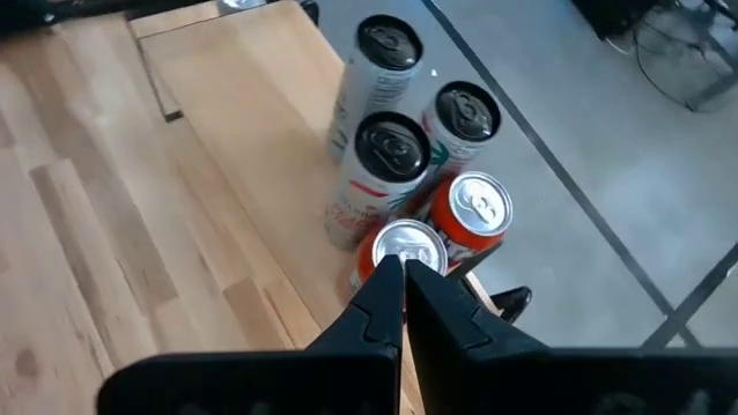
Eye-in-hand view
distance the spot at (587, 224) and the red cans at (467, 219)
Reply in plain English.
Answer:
Around 1.74 m.
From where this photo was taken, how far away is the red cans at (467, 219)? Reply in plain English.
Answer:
Approximately 0.28 m.
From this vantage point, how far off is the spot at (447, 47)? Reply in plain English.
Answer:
Depth: 1.97 m.
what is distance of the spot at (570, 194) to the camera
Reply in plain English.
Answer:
It's roughly 1.78 m from the lens.
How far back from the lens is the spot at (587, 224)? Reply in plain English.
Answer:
It's 1.73 m away.
